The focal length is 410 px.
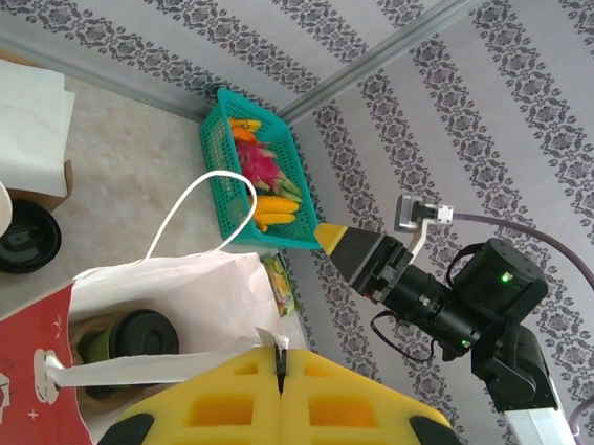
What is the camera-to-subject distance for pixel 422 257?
2.914 ft

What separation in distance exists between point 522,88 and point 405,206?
1.717ft

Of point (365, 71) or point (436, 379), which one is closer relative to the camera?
point (436, 379)

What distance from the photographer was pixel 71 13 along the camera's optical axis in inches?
24.33

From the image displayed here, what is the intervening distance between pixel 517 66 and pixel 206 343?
77.2 centimetres

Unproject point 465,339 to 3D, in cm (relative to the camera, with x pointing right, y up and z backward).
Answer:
(17.4, -12.1, -43.2)

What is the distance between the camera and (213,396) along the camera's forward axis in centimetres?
7.1

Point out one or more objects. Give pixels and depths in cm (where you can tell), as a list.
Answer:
- lidded coffee cup [104,345]: 42.6 cm
- lid [146,334]: 45.1 cm
- paper bag [7,390]: 32.2 cm
- white stick [159,366]

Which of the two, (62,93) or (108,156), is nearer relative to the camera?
(62,93)

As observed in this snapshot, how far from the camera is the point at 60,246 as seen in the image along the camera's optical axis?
50.8 centimetres

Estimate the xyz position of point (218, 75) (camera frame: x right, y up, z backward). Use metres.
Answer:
(-0.168, 0.313, -0.870)

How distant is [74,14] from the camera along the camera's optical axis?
2.039ft

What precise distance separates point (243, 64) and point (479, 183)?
1.781 feet

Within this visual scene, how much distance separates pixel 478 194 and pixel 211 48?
0.60 m

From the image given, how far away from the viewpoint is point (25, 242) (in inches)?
19.36

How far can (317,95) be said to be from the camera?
1032 millimetres

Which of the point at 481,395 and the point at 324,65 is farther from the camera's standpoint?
the point at 324,65

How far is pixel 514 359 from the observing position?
0.41 metres
